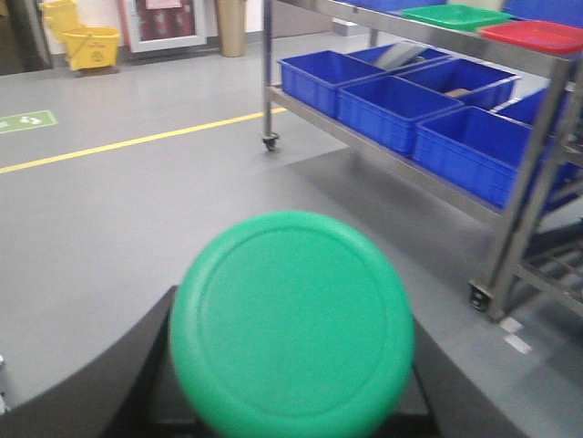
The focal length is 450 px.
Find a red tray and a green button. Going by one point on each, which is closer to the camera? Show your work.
Red tray: pixel (541, 36), depth ≈ 125.3 cm
Green button: pixel (292, 323), depth ≈ 7.7 cm
Compare the depths: 7.7 < 125.3
Closer to the camera: green button
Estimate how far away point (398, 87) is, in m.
2.033
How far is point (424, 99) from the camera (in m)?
1.940
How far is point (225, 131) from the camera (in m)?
2.787
